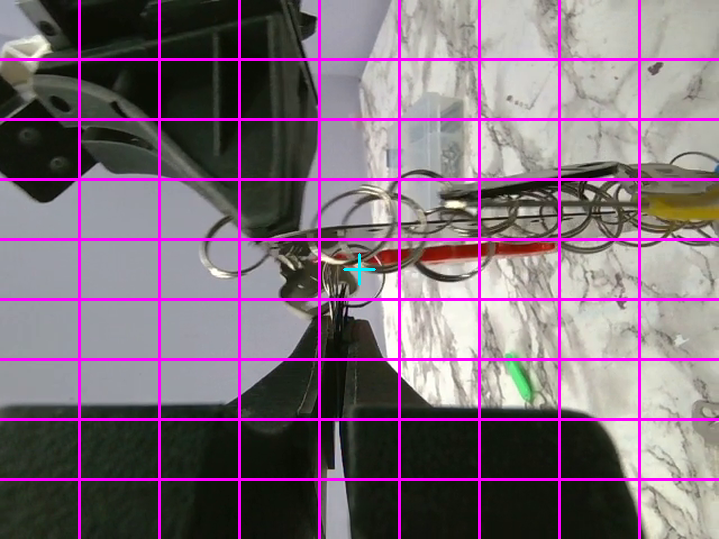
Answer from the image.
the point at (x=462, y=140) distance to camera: 20 inches
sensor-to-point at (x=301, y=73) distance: 7 inches
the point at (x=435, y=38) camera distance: 23 inches
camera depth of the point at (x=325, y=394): 4 inches
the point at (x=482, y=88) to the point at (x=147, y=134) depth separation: 12 inches
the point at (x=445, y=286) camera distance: 22 inches
